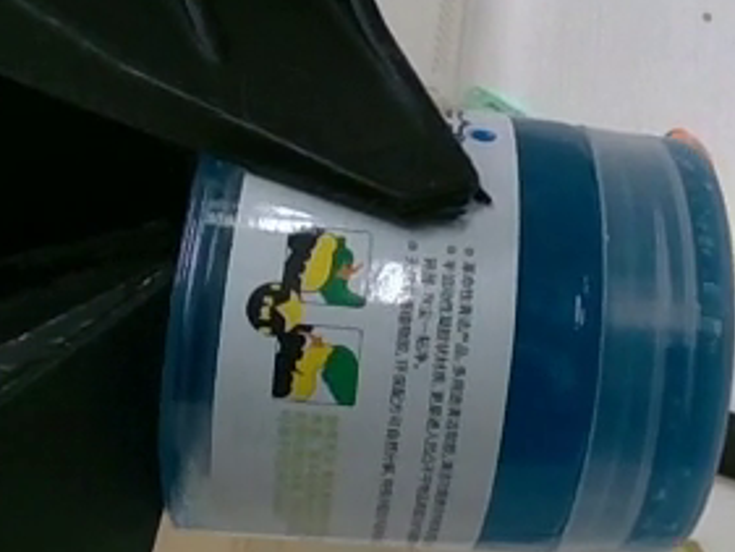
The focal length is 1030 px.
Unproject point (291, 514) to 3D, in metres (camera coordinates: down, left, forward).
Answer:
(0.029, 0.009, 0.133)

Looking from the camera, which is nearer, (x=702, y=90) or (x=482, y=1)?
(x=702, y=90)

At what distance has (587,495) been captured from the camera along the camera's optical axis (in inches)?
5.05

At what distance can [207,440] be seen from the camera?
0.419 ft

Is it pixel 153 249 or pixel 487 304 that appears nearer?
pixel 487 304

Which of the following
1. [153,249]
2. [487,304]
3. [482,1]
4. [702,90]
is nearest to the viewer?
[487,304]

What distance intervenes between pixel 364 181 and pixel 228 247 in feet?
0.06

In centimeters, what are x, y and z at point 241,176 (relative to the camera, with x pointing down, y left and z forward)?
(-1.3, 1.5, 12.9)

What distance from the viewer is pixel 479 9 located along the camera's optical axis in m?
0.57

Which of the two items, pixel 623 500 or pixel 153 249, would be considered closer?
pixel 623 500

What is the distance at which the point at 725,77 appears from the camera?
446 millimetres

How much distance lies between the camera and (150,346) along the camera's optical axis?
136 millimetres

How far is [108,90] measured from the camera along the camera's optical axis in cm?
12.8

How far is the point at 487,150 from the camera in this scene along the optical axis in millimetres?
132

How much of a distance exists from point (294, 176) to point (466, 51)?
0.47 metres

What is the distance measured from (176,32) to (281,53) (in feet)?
0.04

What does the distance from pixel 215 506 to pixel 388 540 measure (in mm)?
22

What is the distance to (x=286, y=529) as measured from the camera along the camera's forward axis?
0.14 metres

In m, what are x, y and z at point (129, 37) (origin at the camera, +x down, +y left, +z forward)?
(-0.029, 0.029, 0.128)

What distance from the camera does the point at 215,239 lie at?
12.5cm

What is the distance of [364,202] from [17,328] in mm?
90

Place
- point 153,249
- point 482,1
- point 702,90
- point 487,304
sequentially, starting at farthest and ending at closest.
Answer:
point 482,1
point 702,90
point 153,249
point 487,304
